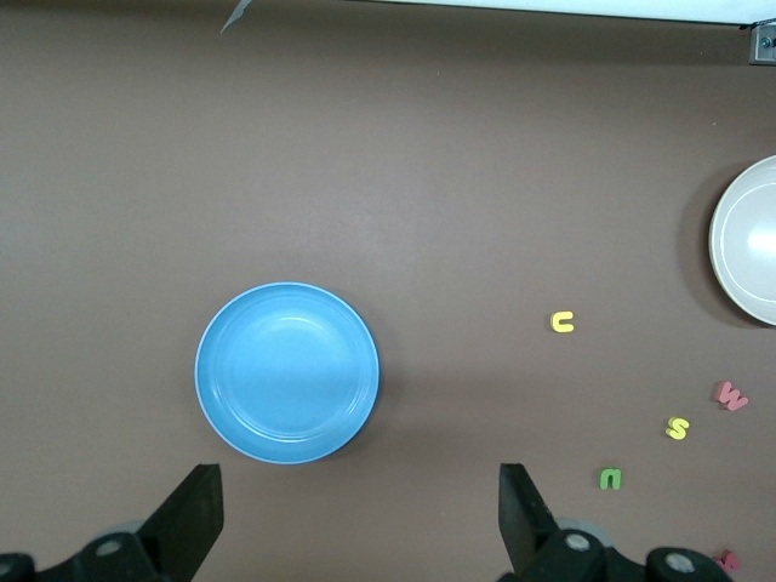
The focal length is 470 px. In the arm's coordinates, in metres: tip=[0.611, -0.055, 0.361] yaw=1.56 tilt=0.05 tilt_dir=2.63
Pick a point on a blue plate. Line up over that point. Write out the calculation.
Blue plate: pixel (289, 372)
Where the gripper would land: (375, 337)
Error right in the image ≈ -0.097 m
Error up in the image ≈ -0.036 m
Image right, in the arm's axes = (cos(yaw), sin(yaw)) = (cos(1.56), sin(1.56)) = (0.011, 1.000)
Image up, in the arm's axes = (-sin(yaw), cos(yaw)) = (-1.000, 0.011)
Move = error right × image right + error up × image up = -0.097 × (0.011, 1.000) + (-0.036) × (-1.000, 0.011) = (0.035, -0.097) m
New position = tip + move = (0.611, -0.055) + (0.035, -0.097) = (0.646, -0.152) m
Distance to move = √(0.035² + (-0.097)²) = 0.103 m
Lined up already (within 0.02 m)? 0.103 ≥ 0.02, so no
